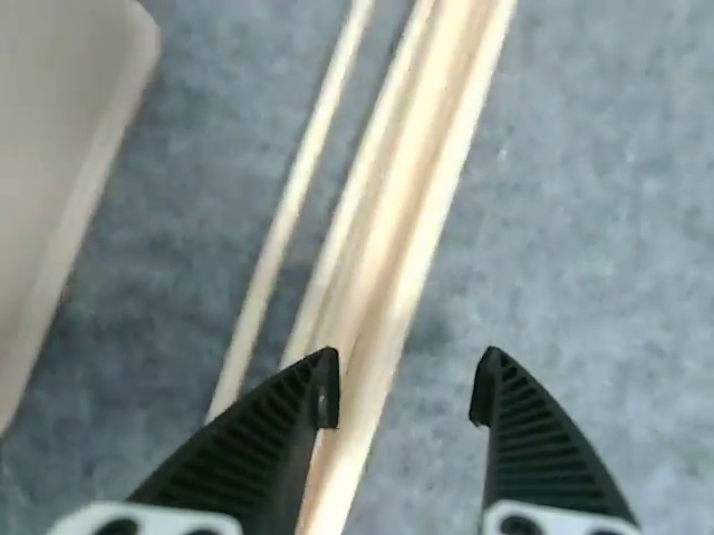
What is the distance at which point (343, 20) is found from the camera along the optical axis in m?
0.154

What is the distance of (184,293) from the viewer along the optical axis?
14.4 cm

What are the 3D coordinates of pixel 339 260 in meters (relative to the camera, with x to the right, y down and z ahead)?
(-0.009, -0.002, 0.143)

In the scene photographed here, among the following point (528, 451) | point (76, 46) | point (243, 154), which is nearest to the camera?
point (528, 451)

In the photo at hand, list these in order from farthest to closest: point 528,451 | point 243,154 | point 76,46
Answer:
1. point 243,154
2. point 76,46
3. point 528,451

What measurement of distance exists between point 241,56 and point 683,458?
170mm

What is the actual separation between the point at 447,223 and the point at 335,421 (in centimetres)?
6.4

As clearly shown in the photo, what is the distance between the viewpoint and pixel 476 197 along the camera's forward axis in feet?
0.479

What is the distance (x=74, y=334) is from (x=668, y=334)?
0.166 metres

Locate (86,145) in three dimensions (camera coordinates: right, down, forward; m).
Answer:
(-0.079, -0.034, 0.141)

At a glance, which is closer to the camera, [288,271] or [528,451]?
[528,451]

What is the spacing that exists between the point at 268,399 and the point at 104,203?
0.281ft

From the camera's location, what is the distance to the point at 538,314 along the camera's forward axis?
0.141 meters

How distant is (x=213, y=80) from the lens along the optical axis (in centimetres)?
15.2

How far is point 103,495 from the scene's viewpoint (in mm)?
137

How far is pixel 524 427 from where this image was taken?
94mm

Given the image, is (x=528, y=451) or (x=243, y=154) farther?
(x=243, y=154)

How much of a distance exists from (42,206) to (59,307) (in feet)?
0.099

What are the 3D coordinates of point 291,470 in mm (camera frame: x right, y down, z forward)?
(-14, 36, 90)

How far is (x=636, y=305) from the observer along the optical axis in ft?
0.464

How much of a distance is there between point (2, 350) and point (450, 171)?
0.427 feet

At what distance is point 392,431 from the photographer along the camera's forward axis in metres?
0.138
